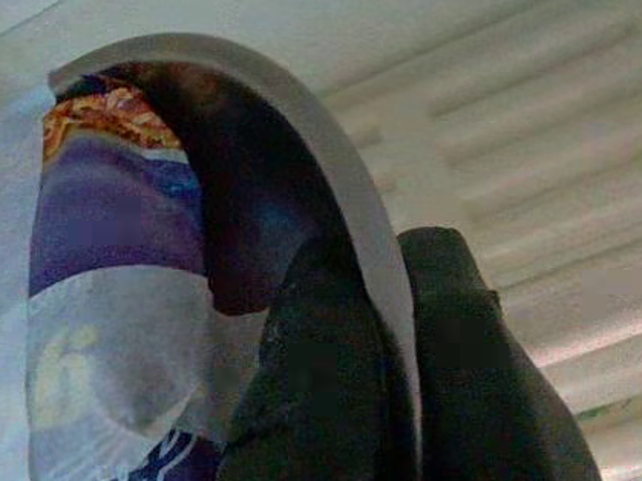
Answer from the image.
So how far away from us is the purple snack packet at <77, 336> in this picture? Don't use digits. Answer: nine centimetres
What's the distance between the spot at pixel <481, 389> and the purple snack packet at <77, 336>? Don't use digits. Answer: six centimetres
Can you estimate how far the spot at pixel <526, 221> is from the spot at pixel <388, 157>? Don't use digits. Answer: seven centimetres
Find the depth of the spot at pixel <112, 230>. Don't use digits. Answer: ten centimetres
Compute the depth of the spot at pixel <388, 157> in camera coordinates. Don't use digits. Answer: thirty centimetres
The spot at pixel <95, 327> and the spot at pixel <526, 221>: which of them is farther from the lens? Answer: the spot at pixel <526, 221>
